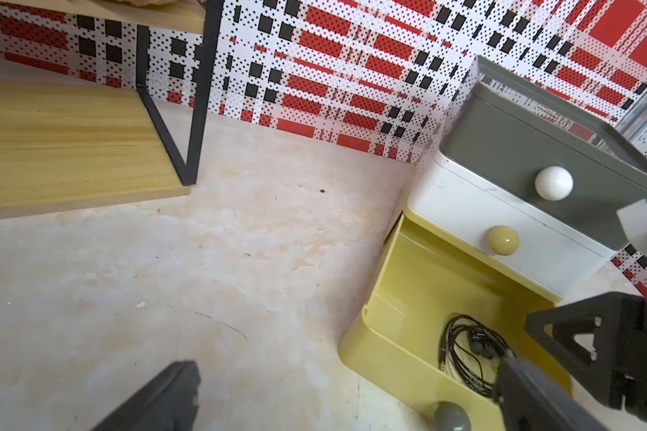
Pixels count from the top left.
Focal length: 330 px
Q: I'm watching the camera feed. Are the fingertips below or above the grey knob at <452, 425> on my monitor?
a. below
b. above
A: b
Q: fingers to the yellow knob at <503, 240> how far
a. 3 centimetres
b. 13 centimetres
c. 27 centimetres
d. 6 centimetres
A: c
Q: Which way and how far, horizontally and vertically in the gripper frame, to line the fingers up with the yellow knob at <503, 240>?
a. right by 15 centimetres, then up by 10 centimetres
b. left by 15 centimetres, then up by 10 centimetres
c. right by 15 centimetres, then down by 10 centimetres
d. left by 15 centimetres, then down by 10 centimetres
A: c
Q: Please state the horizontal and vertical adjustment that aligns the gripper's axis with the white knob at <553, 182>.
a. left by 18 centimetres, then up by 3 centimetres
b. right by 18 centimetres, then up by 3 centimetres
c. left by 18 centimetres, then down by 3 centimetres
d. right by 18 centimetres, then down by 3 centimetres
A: d
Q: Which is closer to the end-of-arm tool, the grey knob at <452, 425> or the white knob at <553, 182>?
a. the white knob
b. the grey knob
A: b
